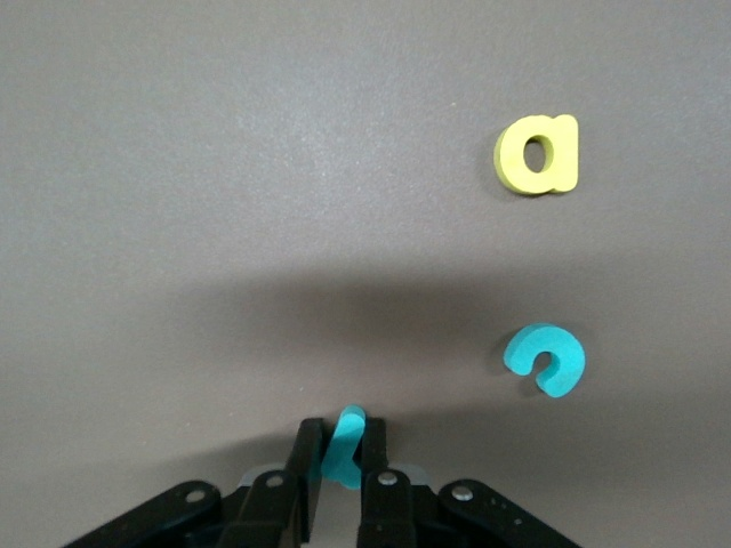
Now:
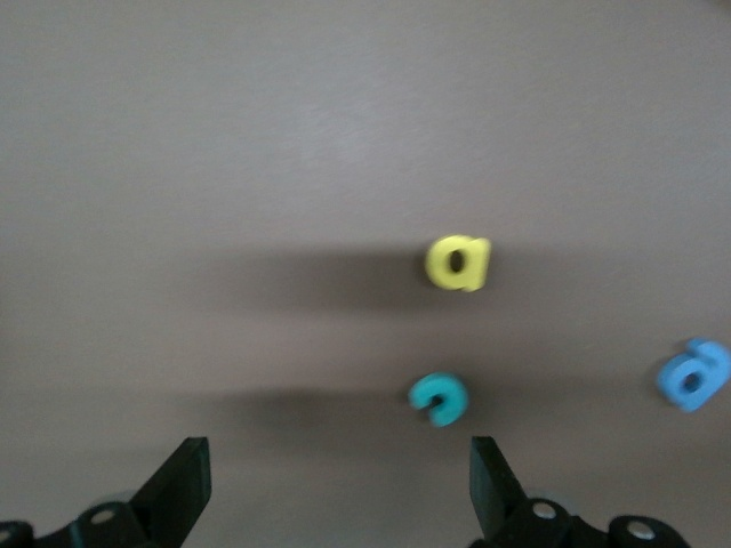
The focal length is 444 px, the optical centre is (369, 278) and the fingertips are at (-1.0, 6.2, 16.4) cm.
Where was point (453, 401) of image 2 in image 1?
[565, 359]
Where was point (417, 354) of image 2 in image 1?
[502, 300]
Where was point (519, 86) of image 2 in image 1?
out of view
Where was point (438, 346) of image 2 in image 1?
[529, 283]
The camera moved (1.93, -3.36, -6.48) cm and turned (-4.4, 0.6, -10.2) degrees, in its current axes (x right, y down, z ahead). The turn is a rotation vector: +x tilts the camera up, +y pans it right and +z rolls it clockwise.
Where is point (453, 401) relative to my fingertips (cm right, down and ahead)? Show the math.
Match in image 1: (565, 359)
Lens distortion: small
Without the rotation = (565, 359) rotated by (4.4, -0.6, 10.2) degrees = (543, 356)
Parallax in x = 543 − 453 = 90 px
Pixels from centre = 543 − 369 = 174 px
Depth = (focal length × move right − pixels from centre × move ahead) ÷ parallax = (444 × 1.93 − 174 × (-6.48)) ÷ 90 = (856.92 − (-1127.52)) ÷ 90 = 1984.44 ÷ 90 = 22.0 cm
Right of the camera = (x − centre x) × depth ÷ focal length = (453 − 369) × 22.0 ÷ 444 = 4.2 cm
Down from the camera = (y − centre y) × depth ÷ focal length = (401 − 278) × 22.0 ÷ 444 = 6.1 cm
From the fingertips = (right, down, depth) − fingertips = (4.2, 6.1, 22.0) − (-1.0, 6.2, 16.4) = (5.2, -0.1, 5.6) cm
Between the fingers? no
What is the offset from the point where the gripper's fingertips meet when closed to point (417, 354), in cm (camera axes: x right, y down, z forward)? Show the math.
Match in image 1: (502, 300)
Lens distortion: small
Without the rotation = (502, 300) rotated by (4.4, -0.6, 10.2) degrees = (494, 289)
Parallax in x = 494 − 417 = 77 px
Pixels from centre = 494 − 369 = 125 px
Depth = (focal length × move right − pixels from centre × move ahead) ÷ parallax = (444 × 1.93 − 125 × (-6.48)) ÷ 77 = (856.92 − (-810)) ÷ 77 = 1666.92 ÷ 77 = 21.6 cm
Right of the camera = (x − centre x) × depth ÷ focal length = (417 − 369) × 21.6 ÷ 444 = 2.3 cm
Down from the camera = (y − centre y) × depth ÷ focal length = (354 − 278) × 21.6 ÷ 444 = 3.7 cm
From the fingertips = (right, down, depth) − fingertips = (2.3, 3.7, 21.6) − (-1.0, 6.2, 16.4) = (3.3, -2.5, 5.2) cm
Between the fingers? no
